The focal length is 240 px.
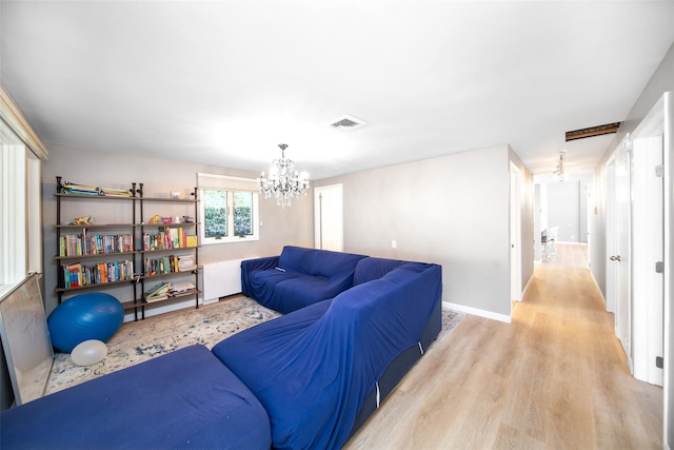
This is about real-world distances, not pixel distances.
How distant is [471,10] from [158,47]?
5.54 ft

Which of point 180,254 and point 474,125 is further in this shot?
point 180,254

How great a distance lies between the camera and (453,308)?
3730 mm

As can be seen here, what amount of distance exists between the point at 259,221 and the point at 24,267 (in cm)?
303

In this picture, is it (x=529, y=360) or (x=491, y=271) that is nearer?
(x=529, y=360)

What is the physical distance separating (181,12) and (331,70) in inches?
33.0

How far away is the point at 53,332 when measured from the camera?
2.50m

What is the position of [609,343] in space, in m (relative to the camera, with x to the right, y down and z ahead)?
(2.97, 1.29, 2.62)

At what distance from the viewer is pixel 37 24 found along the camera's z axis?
1.21 meters

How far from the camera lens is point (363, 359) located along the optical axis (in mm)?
1557

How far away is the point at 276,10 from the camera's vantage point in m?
1.14

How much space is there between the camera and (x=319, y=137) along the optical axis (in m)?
2.88

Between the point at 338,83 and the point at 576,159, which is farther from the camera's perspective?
the point at 576,159

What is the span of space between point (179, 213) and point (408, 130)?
3741 millimetres

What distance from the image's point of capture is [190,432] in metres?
1.02

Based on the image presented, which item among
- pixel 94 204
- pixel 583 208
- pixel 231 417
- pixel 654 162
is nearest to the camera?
pixel 231 417

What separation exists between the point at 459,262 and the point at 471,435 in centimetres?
245

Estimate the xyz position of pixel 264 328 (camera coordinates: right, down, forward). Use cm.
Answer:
(-60, 85, 198)

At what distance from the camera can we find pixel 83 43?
1344 millimetres

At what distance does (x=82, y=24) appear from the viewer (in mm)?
1220

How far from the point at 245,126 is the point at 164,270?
8.65 ft

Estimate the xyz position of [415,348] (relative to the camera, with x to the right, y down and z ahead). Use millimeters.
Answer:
(741, 1164, 2262)

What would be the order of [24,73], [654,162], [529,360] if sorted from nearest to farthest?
[24,73] < [654,162] < [529,360]
